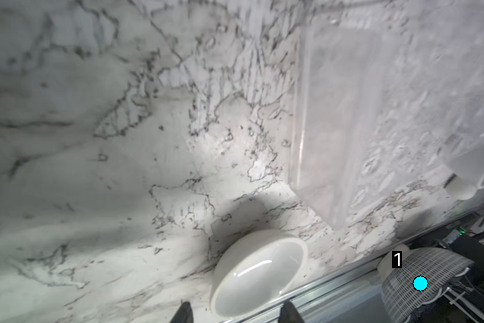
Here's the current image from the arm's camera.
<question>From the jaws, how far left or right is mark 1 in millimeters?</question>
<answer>right: 203</answer>
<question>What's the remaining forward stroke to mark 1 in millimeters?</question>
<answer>112</answer>
